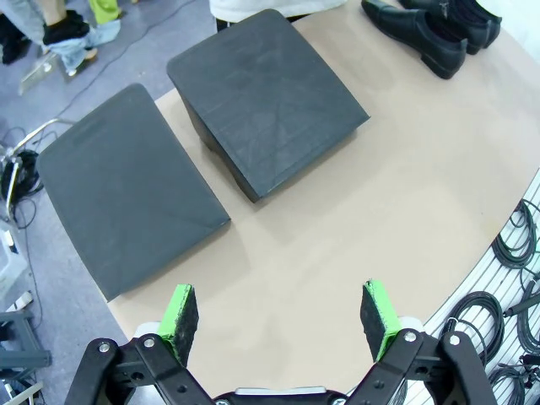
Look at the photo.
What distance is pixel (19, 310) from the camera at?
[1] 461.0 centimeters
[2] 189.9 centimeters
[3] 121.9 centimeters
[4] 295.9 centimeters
[3] 121.9 centimeters
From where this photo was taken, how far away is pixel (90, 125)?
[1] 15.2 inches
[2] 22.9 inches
[1] 15.2 inches
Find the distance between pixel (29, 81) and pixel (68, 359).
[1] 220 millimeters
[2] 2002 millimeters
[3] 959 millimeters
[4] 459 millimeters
[2] 2002 millimeters
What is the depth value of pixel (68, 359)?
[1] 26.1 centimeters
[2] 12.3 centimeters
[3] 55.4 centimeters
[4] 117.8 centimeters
[4] 117.8 centimeters
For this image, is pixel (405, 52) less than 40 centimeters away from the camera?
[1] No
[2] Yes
[1] No
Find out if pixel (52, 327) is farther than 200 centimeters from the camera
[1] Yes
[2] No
[2] No
